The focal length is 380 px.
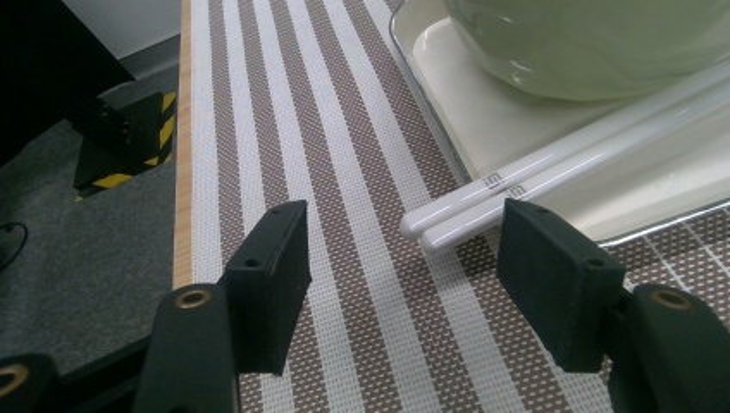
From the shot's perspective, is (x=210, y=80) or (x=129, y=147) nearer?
(x=210, y=80)

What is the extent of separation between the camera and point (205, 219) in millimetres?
171

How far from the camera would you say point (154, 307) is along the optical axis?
876 millimetres

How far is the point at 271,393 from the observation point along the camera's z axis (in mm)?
125

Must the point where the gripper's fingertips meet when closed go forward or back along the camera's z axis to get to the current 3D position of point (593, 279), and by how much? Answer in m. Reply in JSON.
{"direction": "back", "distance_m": 0.048}

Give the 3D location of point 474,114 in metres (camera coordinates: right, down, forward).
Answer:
(0.046, -0.039, 0.157)

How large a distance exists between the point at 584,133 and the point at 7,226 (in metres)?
1.605

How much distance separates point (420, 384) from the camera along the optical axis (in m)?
0.115

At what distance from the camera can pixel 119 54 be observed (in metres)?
1.366

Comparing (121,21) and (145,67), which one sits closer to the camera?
(121,21)

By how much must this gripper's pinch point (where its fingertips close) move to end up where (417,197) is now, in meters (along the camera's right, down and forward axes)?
(0.011, -0.011, 0.035)

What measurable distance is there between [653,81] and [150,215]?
1.141 meters

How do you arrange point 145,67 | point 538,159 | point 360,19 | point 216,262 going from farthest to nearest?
point 145,67 → point 360,19 → point 216,262 → point 538,159

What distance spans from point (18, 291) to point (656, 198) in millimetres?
1409

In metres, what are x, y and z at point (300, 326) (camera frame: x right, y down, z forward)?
(-0.023, 0.043, 0.134)

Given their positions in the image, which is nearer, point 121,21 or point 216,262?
point 216,262

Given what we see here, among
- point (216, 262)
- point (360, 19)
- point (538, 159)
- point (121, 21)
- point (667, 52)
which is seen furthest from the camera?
point (121, 21)

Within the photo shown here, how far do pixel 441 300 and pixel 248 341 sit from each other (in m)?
0.073

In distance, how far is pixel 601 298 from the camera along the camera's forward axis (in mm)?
67

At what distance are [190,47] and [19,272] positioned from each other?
4.019 ft

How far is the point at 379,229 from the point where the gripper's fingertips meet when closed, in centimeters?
3.2

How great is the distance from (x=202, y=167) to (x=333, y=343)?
0.115m

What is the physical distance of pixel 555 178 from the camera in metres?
0.122

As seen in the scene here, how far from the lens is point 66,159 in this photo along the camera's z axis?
1.271 m

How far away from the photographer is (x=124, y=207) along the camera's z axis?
107.3cm

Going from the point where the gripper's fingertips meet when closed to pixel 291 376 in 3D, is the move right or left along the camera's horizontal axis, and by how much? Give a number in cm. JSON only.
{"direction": "left", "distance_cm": 3.5}

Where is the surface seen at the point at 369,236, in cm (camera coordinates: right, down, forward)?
(0.1, 1.2, 14.5)
